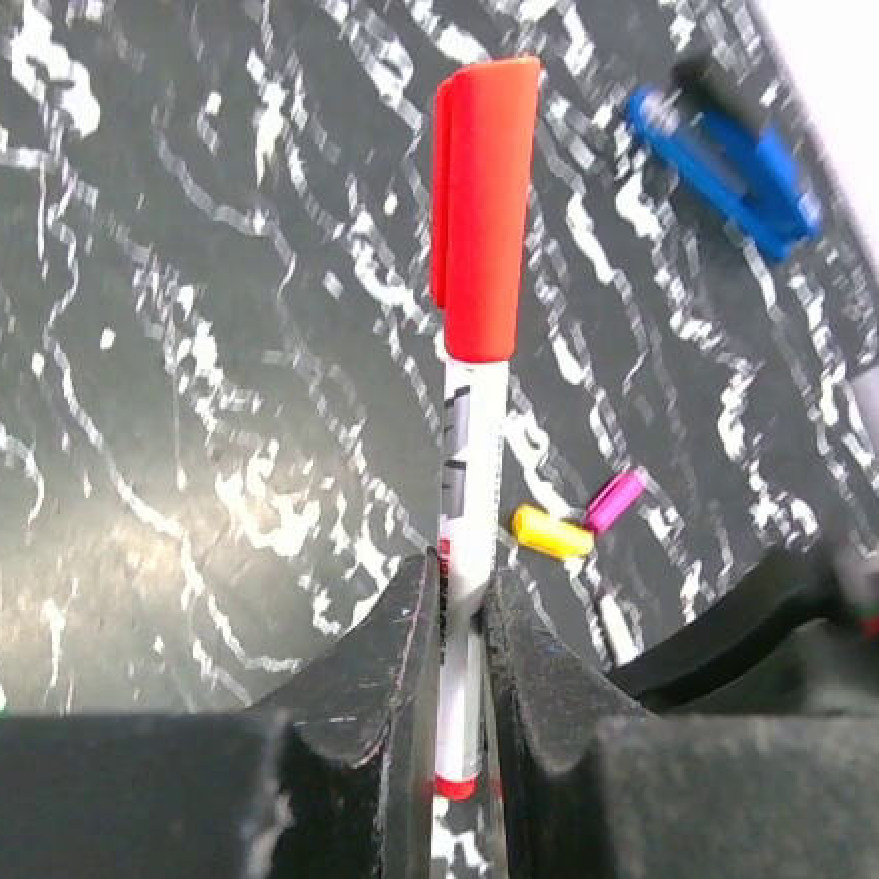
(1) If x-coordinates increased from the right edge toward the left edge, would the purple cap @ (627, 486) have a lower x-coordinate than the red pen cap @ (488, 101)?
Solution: yes
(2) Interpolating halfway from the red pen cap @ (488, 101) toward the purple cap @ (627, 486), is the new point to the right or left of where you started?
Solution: right
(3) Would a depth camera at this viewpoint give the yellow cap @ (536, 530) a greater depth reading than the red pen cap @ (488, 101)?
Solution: yes
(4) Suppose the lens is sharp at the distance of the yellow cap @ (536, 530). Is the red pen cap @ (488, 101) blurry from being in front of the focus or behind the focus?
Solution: in front of the focus
